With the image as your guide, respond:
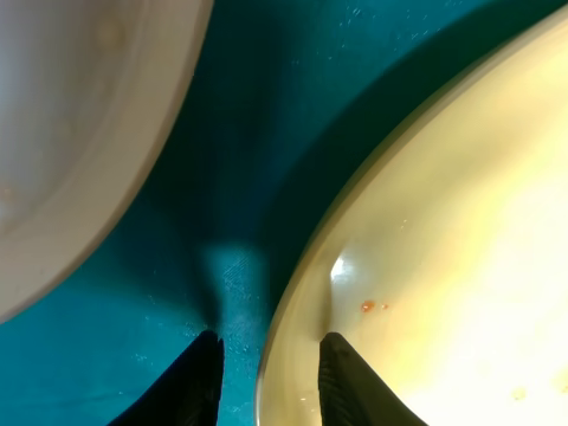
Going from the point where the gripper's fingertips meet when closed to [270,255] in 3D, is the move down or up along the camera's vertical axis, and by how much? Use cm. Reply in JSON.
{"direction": "up", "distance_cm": 2.4}

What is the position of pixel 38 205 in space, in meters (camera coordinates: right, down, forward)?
(-0.050, -0.002, 0.076)

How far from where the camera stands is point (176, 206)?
83 millimetres

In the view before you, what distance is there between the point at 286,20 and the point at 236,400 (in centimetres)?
9.9

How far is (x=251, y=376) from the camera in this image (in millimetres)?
106

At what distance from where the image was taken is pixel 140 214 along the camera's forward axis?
83mm

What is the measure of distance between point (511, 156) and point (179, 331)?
89 millimetres

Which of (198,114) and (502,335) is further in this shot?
(502,335)

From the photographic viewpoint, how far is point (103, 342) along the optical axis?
9.9 centimetres

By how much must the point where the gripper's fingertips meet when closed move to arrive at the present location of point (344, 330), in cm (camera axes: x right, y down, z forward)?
(1.9, -0.4, 0.4)

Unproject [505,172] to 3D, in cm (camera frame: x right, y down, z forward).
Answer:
(4.8, -0.9, 8.4)

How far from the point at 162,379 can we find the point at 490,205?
7.7cm

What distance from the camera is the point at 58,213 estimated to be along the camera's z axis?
0.253ft

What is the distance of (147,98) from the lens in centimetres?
6.9

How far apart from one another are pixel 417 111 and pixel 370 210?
2.2 centimetres

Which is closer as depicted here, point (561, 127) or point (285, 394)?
point (561, 127)

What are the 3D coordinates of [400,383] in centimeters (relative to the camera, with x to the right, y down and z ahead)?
(3.3, 4.9, 11.0)

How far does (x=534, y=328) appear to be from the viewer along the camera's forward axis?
10.7 centimetres

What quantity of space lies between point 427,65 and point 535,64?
0.067 ft

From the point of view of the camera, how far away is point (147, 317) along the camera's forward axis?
9.6 cm

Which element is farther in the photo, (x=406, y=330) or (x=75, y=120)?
(x=406, y=330)

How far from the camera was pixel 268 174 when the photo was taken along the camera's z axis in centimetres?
8.0

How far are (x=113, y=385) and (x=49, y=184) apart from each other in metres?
0.063

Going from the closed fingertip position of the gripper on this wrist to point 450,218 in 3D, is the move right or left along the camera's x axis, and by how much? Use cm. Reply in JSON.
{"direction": "right", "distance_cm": 4.1}

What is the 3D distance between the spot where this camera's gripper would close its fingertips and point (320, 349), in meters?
0.015
